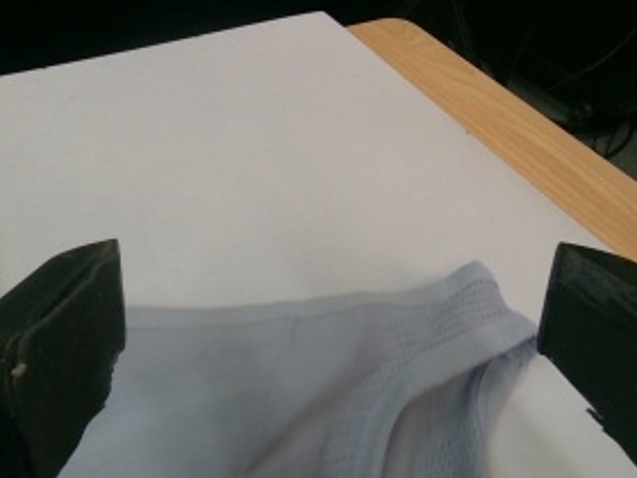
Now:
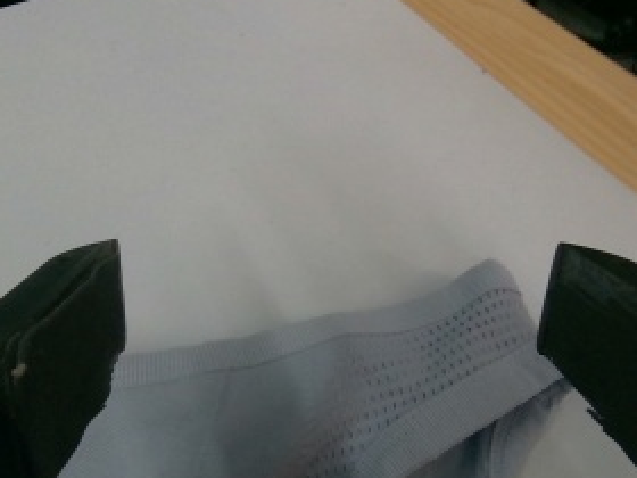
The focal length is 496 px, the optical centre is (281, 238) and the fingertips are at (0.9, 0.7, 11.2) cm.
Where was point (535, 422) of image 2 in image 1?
[510, 378]
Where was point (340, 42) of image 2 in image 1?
[351, 103]
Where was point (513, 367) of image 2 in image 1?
[492, 331]
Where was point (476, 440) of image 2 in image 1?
[467, 387]
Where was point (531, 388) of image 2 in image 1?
[507, 344]
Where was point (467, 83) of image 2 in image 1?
[454, 140]
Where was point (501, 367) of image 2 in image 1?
[484, 330]
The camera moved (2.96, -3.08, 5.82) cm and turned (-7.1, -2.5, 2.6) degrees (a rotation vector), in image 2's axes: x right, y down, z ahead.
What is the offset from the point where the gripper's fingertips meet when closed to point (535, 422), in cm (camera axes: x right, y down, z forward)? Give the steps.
In image 1: (510, 378)
Lens distortion: small
Without the rotation = (510, 378) rotated by (7.1, 2.5, -2.6) degrees = (535, 305)
Parallax in y = 305 - 422 = -117 px
Pixels from centre = 305 - 238 = 67 px
Depth = (focal length * move down - pixels from centre * move ahead) / parallax = (496 * (-3.08) - 67 * 5.82) / (-117) = (-1527.68 - 389.94) / (-117) = -1917.62 / (-117) = 16.4 cm
Right of the camera = (x - centre x) * depth / focal length = (535 - 281) * 16.4 / 496 = 8.4 cm
Down from the camera = (y - centre y) * depth / focal length = (422 - 238) * 16.4 / 496 = 6.1 cm
From the fingertips = (right, down, depth) - fingertips = (8.4, 6.1, 16.4) - (0.9, 0.7, 11.2) = (7.5, 5.4, 5.2) cm
Between the fingers? no
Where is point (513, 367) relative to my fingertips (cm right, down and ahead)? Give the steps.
In image 1: (492, 331)
Lens distortion: small
Without the rotation = (492, 331) rotated by (7.1, 2.5, -2.6) degrees = (517, 260)
Parallax in y = 260 - 367 = -107 px
Pixels from centre = 260 - 238 = 22 px
Depth = (focal length * move down - pixels from centre * move ahead) / parallax = (496 * (-3.08) - 22 * 5.82) / (-107) = (-1527.68 - 128.04) / (-107) = -1655.72 / (-107) = 15.5 cm
Right of the camera = (x - centre x) * depth / focal length = (513 - 281) * 15.5 / 496 = 7.2 cm
Down from the camera = (y - centre y) * depth / focal length = (367 - 238) * 15.5 / 496 = 4.0 cm
From the fingertips = (right, down, depth) - fingertips = (7.2, 4.0, 15.5) - (0.9, 0.7, 11.2) = (6.3, 3.3, 4.3) cm
Between the fingers? no
